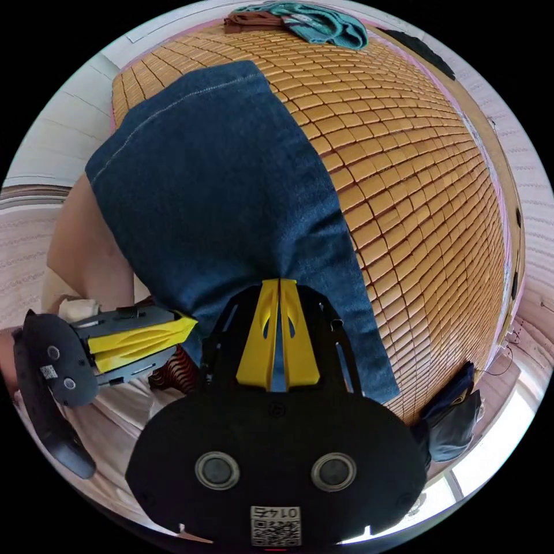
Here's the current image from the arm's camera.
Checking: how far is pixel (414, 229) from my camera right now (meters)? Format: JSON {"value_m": 0.163}
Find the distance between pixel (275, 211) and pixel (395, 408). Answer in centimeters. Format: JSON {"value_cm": 43.5}
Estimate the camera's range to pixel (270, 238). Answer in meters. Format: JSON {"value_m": 0.152}
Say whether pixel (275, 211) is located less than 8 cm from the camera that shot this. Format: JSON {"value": false}
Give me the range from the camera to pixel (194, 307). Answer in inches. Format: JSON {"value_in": 6.8}
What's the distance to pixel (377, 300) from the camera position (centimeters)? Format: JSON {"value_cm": 18.0}
